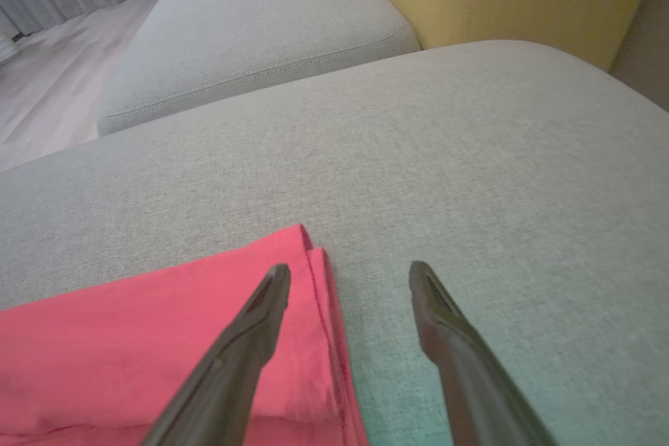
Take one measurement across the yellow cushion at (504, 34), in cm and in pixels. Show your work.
True span ~ 32.4 cm
Opposite edges: (417, 34), (624, 34)
Apparent span = 624 - 417 = 207 px
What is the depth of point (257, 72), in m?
0.450
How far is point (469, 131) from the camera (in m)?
0.227
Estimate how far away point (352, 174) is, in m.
0.214
